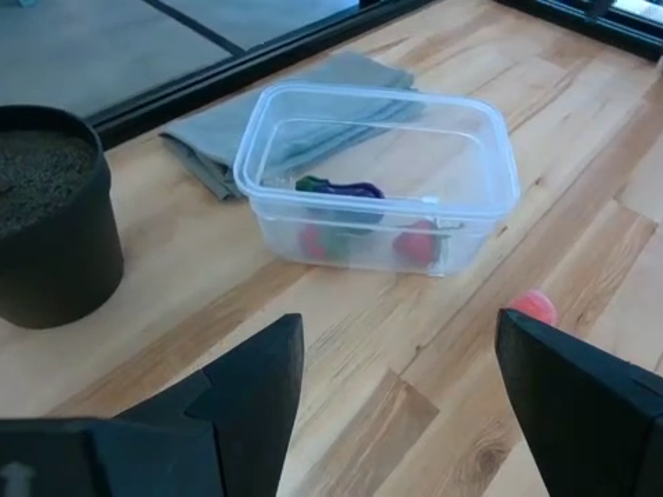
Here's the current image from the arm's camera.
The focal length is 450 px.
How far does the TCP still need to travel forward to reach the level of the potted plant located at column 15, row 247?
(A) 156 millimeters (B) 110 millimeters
B
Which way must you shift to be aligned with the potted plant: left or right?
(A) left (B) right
A
